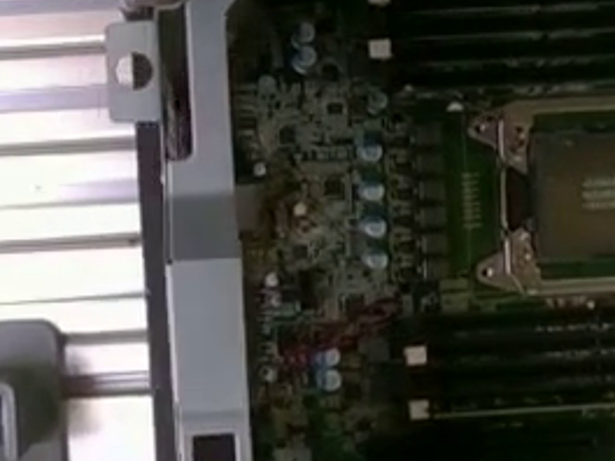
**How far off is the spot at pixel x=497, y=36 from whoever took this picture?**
Roughly 371 mm.

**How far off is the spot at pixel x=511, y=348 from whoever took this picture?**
Roughly 365 mm.

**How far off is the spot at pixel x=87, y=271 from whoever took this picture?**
Roughly 371 mm.

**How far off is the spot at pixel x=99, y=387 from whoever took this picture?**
Roughly 369 mm.

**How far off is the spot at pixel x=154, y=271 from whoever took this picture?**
Roughly 357 mm.

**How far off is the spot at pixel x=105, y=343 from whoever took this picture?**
Roughly 370 mm.

